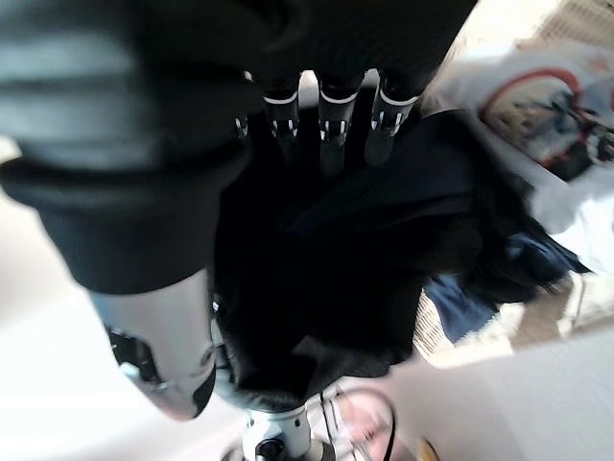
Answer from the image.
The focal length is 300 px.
Input: The spot at pixel <256, 49> from the spot at pixel <193, 206>, distance? [metres] A rough figure will do. Just the number.
Output: 0.03
Input: How far does the spot at pixel <256, 49> lie from the point of view of this shot? [metres] A rough figure will do. Just the number.
Output: 0.06
Input: What's the camera depth reading for the spot at pixel <193, 206>? [metres] A rough figure will do. Just the number.
Output: 0.07
Input: How far away from the viewer does the spot at pixel <122, 202> sit? [metres] A rough figure will do. Just the number.
Output: 0.06
